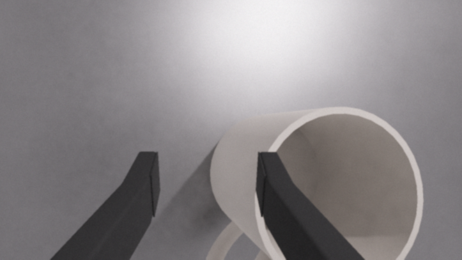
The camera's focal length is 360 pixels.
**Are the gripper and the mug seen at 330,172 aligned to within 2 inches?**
no

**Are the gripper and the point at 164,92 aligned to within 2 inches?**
yes

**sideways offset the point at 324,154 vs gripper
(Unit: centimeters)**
right by 8.0 centimeters

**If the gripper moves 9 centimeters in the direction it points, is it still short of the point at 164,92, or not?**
yes

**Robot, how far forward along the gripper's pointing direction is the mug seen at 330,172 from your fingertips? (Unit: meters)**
0.091 meters

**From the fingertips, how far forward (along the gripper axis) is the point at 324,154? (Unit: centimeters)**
9.8 centimeters

